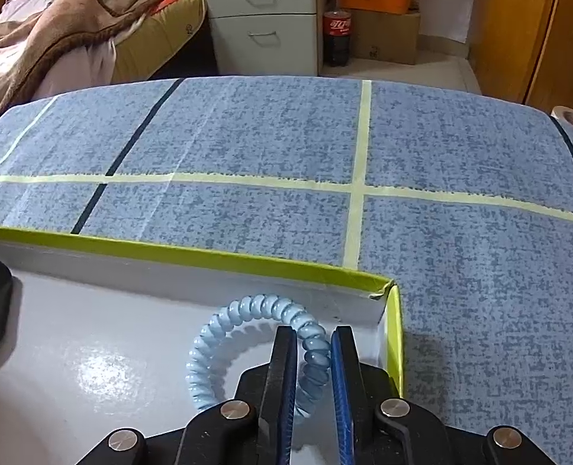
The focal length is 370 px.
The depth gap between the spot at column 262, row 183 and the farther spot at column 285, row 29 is 92 cm.
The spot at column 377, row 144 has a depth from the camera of 21 cm.
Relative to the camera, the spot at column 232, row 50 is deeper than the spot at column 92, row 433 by 109 cm.
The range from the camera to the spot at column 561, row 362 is 11 cm.
